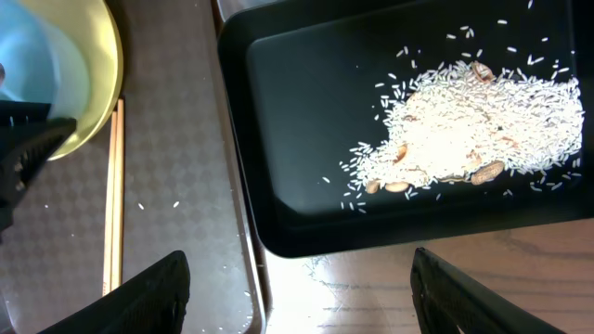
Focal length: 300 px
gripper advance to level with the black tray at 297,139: 7 inches
